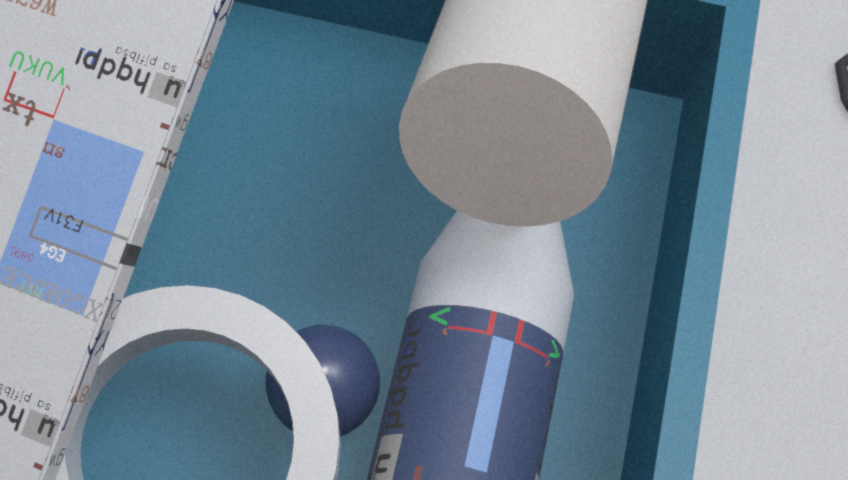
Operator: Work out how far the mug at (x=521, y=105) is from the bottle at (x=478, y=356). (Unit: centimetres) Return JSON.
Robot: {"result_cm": 10.2}
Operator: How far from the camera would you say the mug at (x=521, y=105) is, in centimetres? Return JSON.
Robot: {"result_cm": 38.2}
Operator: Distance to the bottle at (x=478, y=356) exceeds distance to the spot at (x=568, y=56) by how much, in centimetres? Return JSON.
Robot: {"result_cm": 6.2}
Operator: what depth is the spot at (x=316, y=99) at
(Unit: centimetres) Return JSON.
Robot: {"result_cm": 55.0}
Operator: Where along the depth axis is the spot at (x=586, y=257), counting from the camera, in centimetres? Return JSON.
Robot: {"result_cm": 52.6}
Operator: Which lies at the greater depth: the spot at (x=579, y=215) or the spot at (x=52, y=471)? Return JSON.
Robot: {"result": "spot at (x=579, y=215)"}
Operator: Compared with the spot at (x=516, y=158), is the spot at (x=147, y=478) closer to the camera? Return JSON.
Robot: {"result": false}
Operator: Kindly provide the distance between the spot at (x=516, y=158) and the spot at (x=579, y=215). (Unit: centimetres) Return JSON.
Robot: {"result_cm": 14.1}
